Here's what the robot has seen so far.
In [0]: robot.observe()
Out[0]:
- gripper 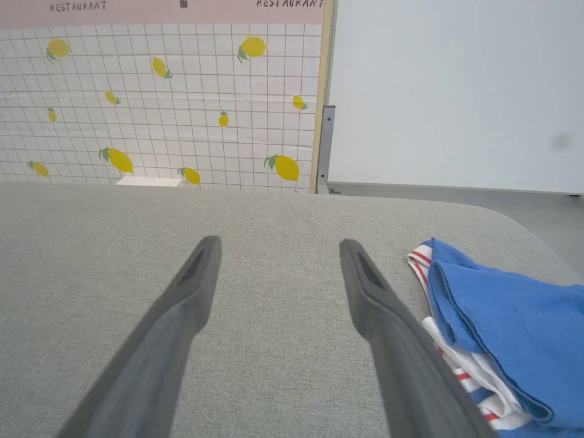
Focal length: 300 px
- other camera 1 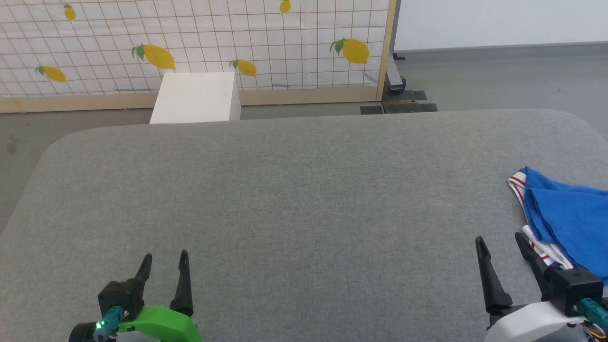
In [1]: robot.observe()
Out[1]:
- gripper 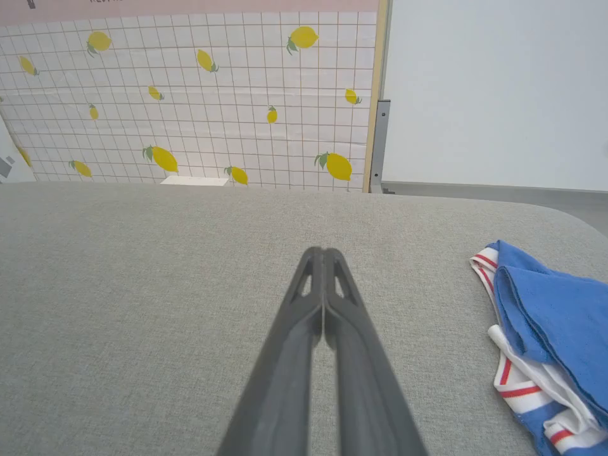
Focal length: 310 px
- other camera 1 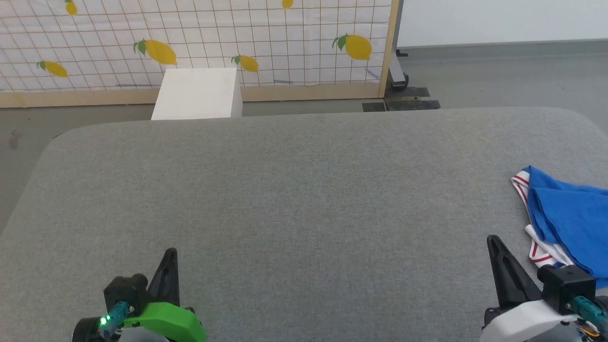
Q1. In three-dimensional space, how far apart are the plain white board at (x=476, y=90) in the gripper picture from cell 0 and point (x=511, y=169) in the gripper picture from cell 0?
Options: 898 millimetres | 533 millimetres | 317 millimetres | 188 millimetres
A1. 317 millimetres

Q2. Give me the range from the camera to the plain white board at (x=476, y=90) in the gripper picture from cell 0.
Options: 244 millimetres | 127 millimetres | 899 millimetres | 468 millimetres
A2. 899 millimetres

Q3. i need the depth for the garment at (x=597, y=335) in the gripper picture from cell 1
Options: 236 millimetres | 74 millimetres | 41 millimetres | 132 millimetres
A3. 236 millimetres

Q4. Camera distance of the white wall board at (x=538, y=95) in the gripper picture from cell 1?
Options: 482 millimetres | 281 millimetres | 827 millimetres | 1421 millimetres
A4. 827 millimetres

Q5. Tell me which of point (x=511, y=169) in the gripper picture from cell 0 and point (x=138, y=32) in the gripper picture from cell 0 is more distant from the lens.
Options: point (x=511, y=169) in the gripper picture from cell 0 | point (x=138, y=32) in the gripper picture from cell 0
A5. point (x=511, y=169) in the gripper picture from cell 0

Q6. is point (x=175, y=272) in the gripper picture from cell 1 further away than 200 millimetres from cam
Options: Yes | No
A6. Yes

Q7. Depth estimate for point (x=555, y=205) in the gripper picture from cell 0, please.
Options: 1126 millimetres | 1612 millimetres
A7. 1126 millimetres

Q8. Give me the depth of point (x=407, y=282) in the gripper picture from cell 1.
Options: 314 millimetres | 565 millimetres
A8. 314 millimetres

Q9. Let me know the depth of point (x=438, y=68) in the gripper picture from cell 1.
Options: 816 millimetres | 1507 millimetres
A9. 816 millimetres

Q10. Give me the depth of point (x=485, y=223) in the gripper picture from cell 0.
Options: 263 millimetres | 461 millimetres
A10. 461 millimetres

